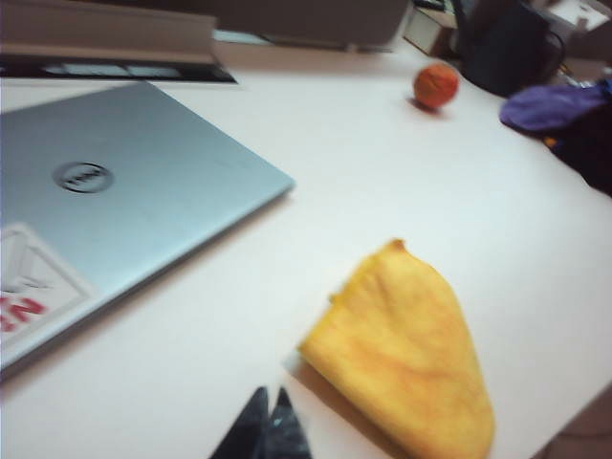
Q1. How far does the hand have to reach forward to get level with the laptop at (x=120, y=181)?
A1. Approx. 28.3 centimetres

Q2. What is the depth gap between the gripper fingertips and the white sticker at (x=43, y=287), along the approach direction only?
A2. Approx. 16.2 centimetres

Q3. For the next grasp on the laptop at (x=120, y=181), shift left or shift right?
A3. Left

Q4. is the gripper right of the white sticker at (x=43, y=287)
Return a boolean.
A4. True

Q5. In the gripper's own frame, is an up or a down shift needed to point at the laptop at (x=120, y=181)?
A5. Down

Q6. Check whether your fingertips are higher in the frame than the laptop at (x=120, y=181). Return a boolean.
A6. False

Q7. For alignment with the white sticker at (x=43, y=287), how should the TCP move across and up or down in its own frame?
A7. Left 16.7 centimetres and down 8.9 centimetres

